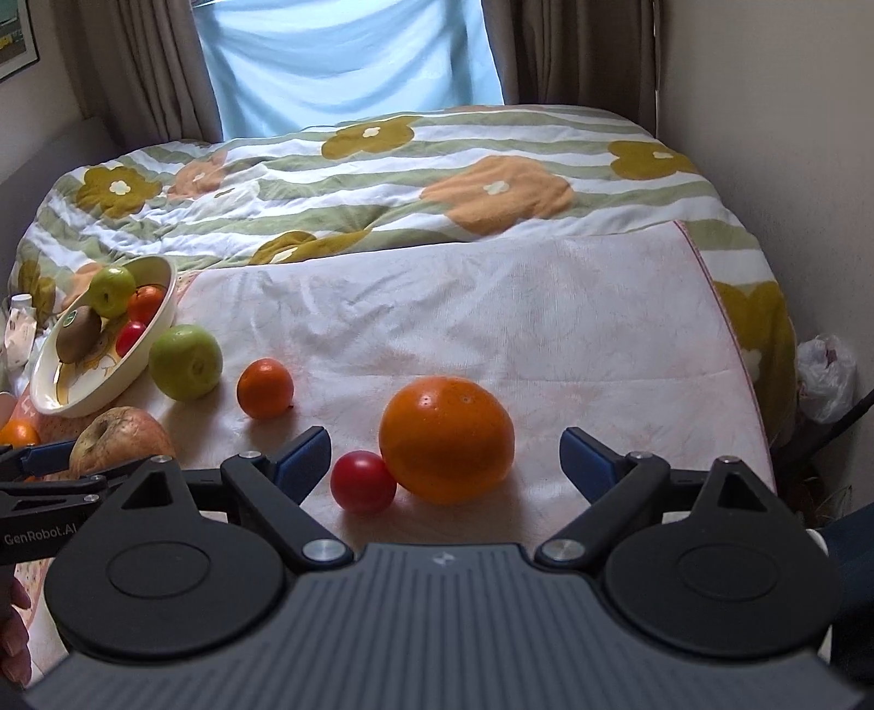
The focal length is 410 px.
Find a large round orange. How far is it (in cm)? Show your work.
Position in the image: (447, 439)
Edges: (379, 440), (514, 440)
Size in the image = 514 − 379 = 135 px
True size ≈ 5.8 cm
Distance = focal length × true size ÷ size in the image = 410 × 5.8 ÷ 135 = 17.6 cm
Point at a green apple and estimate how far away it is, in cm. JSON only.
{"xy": [186, 361], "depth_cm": 22.2}
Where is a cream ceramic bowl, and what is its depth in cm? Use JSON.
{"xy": [98, 366], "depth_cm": 27.8}
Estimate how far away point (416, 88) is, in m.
1.31
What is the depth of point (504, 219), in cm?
67.8
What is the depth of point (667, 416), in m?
0.19
